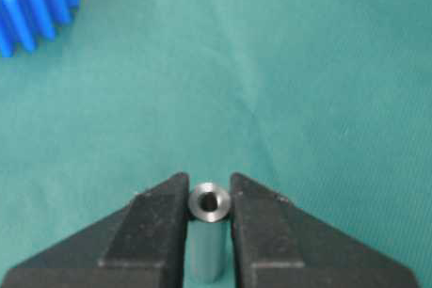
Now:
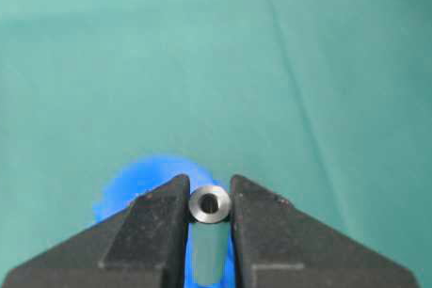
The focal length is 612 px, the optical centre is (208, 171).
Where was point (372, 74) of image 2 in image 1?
out of view
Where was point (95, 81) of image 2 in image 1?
out of view
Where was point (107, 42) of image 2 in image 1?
out of view
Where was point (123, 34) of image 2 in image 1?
out of view
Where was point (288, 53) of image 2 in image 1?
out of view
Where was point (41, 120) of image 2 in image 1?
out of view
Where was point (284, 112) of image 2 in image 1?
out of view
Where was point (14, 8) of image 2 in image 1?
out of view
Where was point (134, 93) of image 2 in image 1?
out of view
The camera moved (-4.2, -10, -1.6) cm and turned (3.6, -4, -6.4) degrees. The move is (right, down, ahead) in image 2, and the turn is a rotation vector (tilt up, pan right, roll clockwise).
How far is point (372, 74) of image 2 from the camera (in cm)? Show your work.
Same point in image 1: out of view, so can't triangulate
Depth ≈ 33.6 cm
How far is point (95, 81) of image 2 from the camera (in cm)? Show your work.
Same point in image 1: out of view, so can't triangulate
Depth ≈ 33.4 cm
